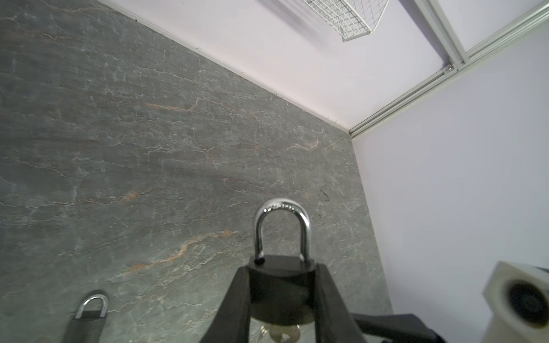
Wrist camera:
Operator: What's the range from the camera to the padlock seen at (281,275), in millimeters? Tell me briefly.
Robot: Somewhere near 86 millimeters.
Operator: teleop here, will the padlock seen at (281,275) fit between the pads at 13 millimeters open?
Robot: no
